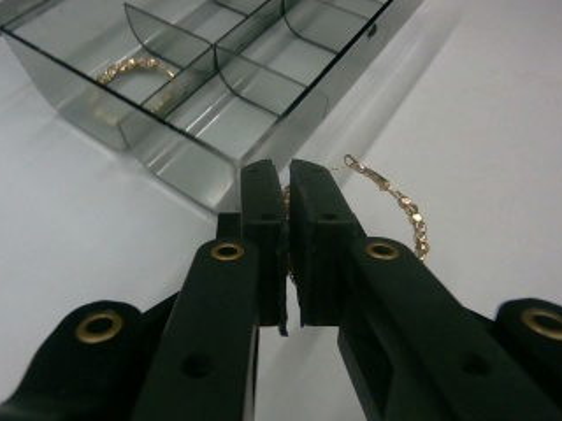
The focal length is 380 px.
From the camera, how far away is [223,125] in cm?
18.3

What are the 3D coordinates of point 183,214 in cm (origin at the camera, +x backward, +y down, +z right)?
(-15.9, 0.2, -4.1)

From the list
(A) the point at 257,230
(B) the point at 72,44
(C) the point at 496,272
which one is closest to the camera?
(A) the point at 257,230

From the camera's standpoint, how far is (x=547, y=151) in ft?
0.61

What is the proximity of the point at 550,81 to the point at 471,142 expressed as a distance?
6.8 cm

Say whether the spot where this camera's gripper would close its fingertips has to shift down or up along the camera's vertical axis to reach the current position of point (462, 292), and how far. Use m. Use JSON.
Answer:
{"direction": "down", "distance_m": 0.029}

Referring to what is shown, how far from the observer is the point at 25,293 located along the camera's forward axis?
0.14 meters

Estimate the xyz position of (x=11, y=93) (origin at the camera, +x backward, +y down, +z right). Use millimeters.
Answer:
(-191, -62, -143)

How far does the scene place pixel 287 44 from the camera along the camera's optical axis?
0.712 feet

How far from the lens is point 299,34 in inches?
8.72

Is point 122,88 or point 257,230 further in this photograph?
point 122,88

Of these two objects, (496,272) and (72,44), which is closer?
(496,272)

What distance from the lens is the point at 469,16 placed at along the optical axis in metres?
0.24

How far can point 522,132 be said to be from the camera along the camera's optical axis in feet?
0.63

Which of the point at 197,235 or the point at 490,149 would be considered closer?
the point at 197,235

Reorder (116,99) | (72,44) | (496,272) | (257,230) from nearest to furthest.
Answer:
(257,230) → (116,99) → (496,272) → (72,44)

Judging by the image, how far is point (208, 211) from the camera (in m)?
0.16

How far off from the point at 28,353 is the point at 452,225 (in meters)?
0.17

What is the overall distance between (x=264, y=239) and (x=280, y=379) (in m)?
0.07

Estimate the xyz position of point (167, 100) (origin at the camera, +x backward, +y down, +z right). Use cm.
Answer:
(-16.7, -4.9, -5.1)

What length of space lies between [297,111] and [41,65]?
0.11 m

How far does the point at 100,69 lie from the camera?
7.81 inches

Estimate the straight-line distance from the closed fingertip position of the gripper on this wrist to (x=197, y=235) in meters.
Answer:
0.06

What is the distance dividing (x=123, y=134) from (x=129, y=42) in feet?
0.27

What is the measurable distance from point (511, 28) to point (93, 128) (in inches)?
9.52

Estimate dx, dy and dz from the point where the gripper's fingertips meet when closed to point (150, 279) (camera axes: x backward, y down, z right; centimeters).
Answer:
(-3.1, 2.5, -5.2)

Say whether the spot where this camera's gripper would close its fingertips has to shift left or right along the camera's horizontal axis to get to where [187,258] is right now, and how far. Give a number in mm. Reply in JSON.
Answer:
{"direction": "left", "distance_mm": 39}
